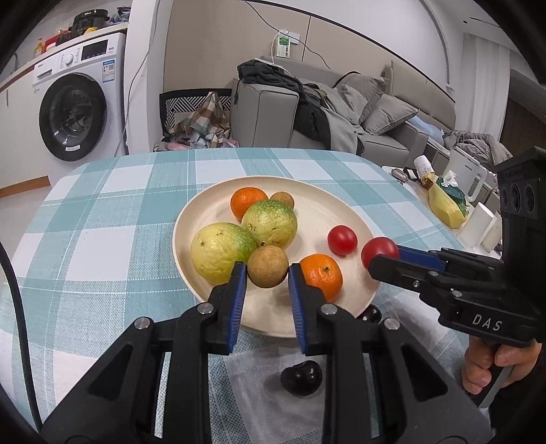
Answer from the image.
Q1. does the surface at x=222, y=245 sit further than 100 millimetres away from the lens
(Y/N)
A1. Y

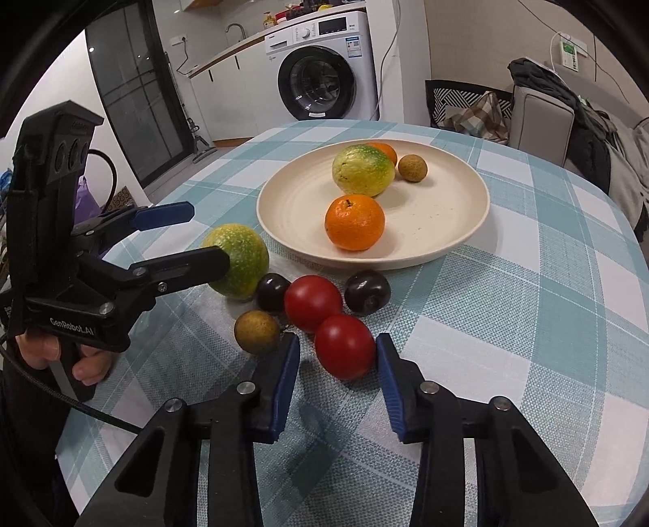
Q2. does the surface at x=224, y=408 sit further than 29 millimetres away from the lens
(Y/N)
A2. Y

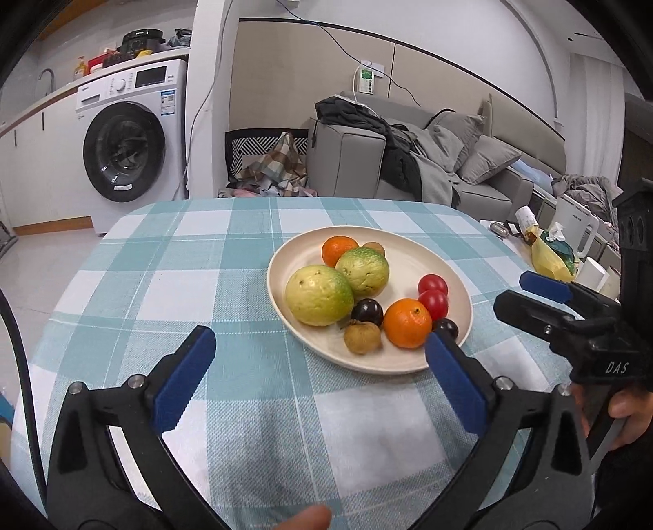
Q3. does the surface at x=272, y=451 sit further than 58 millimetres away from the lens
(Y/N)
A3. Y

